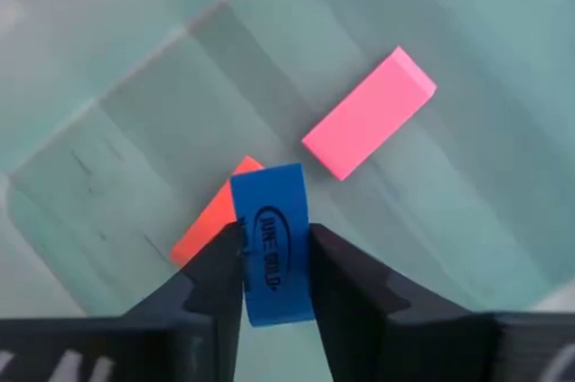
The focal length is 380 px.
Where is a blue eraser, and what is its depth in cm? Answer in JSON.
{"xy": [267, 190], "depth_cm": 10.1}
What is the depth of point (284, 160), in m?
0.14
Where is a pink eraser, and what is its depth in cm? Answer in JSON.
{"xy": [393, 92], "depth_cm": 13.4}
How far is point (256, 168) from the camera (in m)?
0.14
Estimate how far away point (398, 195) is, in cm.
14.4
